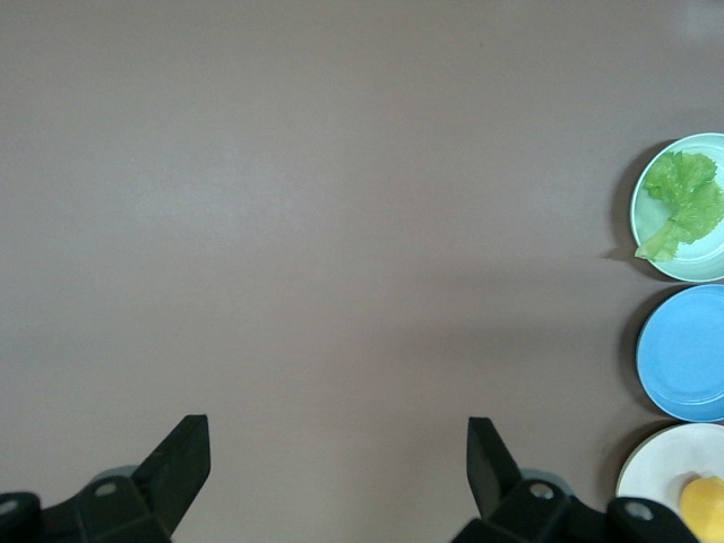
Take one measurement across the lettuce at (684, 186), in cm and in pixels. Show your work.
Actual span ≈ 12.4 cm
Opposite edges: (677, 246), (689, 154)
Span in pixels = √((689 − 677)² + (246 − 154)²) = 93 px
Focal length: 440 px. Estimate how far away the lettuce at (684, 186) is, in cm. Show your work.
Depth = focal length × actual span ÷ span in pixels = 440 × 12.4 ÷ 93 = 58.7 cm
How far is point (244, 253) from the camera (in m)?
0.608
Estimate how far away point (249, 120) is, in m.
0.590
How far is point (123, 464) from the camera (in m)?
0.640
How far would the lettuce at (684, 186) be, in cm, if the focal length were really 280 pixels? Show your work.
Depth = focal length × actual span ÷ span in pixels = 280 × 12.4 ÷ 93 = 37.3 cm
